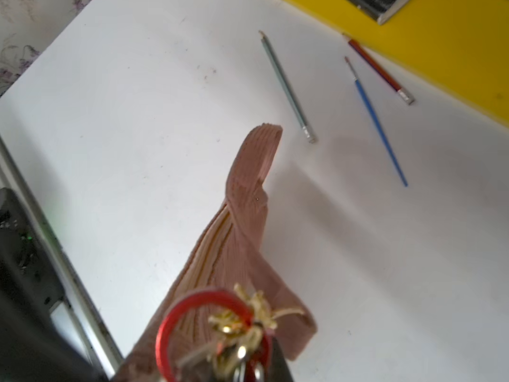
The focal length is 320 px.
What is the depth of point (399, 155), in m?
0.341
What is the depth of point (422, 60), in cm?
35.3
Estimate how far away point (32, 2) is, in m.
0.555
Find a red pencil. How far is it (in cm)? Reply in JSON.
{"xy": [358, 47], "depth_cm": 38.3}
